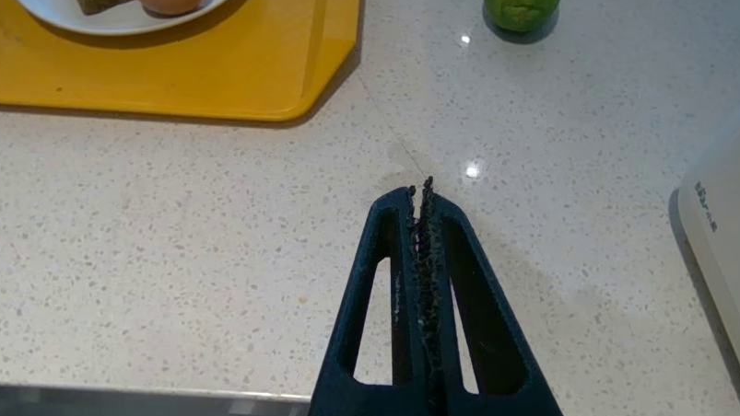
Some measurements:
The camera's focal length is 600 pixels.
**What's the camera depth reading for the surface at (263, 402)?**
32.2 centimetres.

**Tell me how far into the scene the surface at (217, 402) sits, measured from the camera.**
32.3 centimetres.

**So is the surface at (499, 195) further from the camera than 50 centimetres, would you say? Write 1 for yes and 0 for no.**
0

